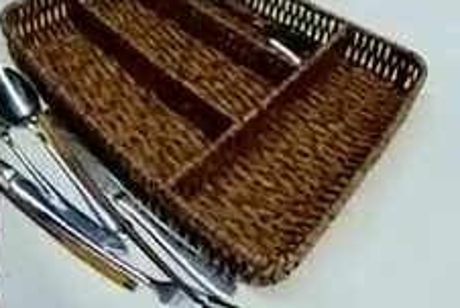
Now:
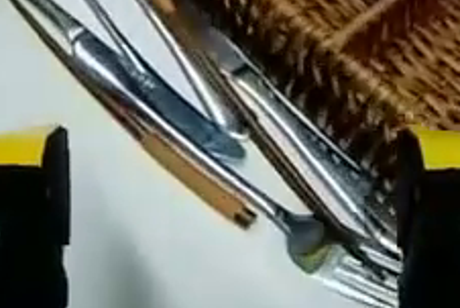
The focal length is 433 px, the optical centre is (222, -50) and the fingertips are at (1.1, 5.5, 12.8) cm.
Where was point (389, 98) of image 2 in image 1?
[200, 217]
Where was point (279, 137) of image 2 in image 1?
[147, 236]
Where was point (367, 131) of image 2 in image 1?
[195, 232]
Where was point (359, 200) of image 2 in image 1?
[200, 271]
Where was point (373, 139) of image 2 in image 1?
[199, 237]
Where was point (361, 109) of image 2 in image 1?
[186, 222]
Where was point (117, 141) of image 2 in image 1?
[45, 243]
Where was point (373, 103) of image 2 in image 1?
[190, 219]
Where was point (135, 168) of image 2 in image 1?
[58, 258]
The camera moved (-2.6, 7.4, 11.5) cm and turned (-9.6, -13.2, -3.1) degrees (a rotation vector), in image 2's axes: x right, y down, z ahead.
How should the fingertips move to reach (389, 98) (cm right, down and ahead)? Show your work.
Match in image 1: (200, 217)
Lens distortion: too large to triangulate
Depth: about 14.1 cm
Right of the camera: about 6.0 cm
Down from the camera: about 5.3 cm
Offset = (right, down, depth) - fingertips = (6.0, 5.3, 14.1) - (1.1, 5.5, 12.8) = (4.9, -0.2, 1.3) cm
Between the fingers? maybe
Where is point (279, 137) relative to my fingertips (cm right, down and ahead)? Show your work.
Match in image 1: (147, 236)
Lens distortion: too large to triangulate
Depth: about 18.4 cm
Right of the camera: about 2.6 cm
Down from the camera: about 8.6 cm
Offset = (right, down, depth) - fingertips = (2.6, 8.6, 18.4) - (1.1, 5.5, 12.8) = (1.5, 3.1, 5.6) cm
Between the fingers? no
